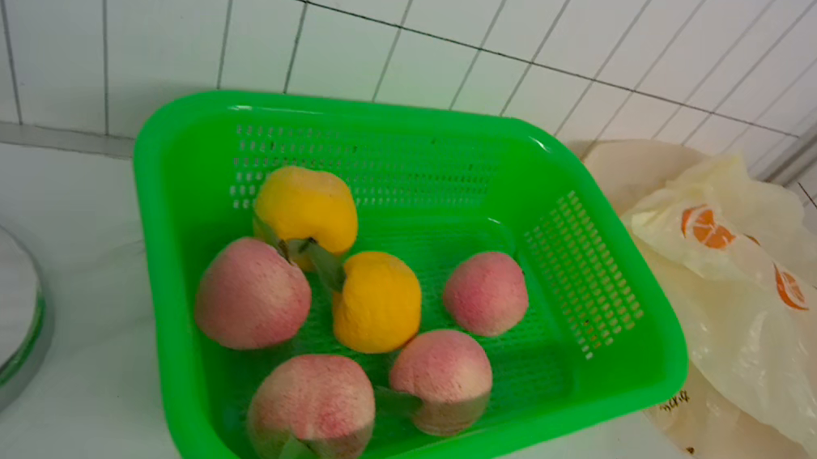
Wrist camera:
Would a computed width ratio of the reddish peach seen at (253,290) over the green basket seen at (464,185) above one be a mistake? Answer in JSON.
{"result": "yes"}

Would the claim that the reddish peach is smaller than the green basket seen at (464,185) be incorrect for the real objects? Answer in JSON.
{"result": "no"}

